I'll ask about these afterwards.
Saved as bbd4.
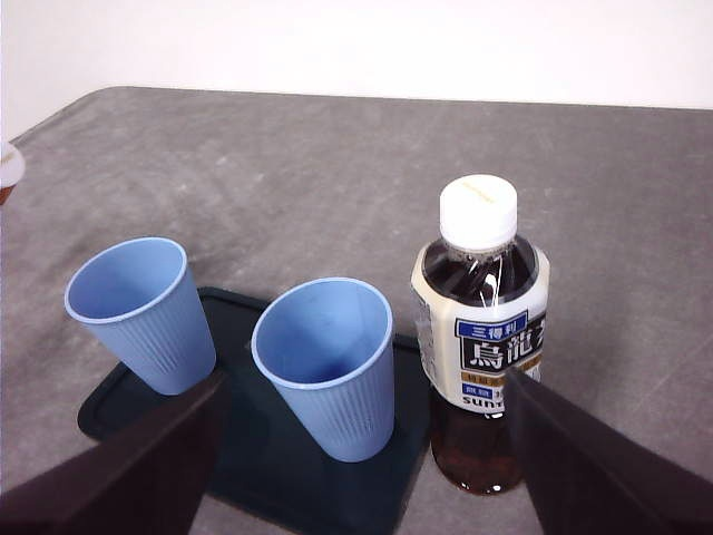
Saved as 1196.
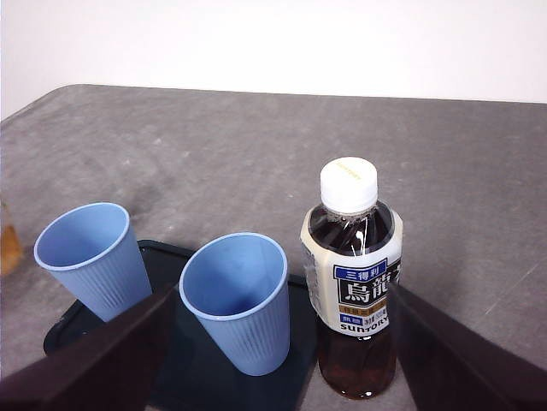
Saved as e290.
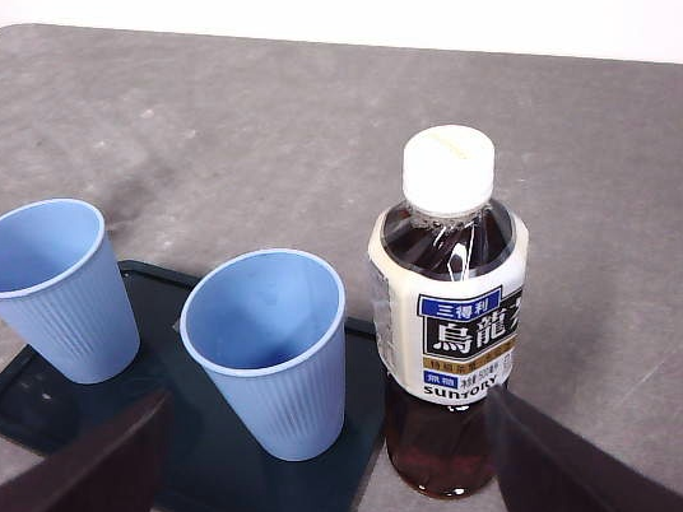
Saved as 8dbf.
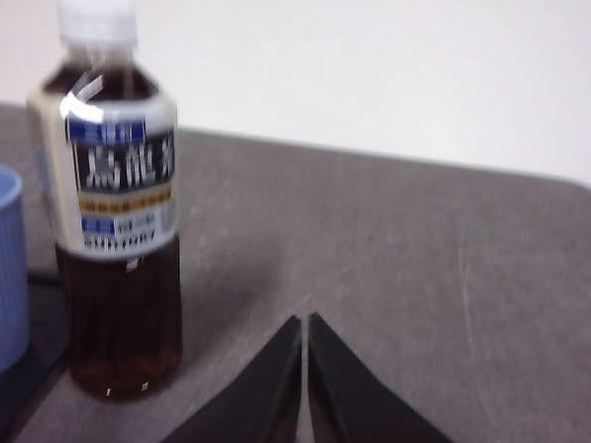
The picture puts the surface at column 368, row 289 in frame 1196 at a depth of 221 mm.
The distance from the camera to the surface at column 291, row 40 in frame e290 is 752 mm.
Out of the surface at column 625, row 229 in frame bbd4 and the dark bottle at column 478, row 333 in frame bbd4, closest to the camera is the dark bottle at column 478, row 333 in frame bbd4.
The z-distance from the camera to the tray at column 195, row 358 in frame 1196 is 357 mm.
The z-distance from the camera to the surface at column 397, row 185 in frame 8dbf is 605 mm.
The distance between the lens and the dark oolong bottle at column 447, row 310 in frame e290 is 207 mm.
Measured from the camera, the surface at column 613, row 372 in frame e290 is 361 mm away.
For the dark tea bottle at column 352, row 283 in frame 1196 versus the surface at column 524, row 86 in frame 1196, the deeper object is the surface at column 524, row 86 in frame 1196.
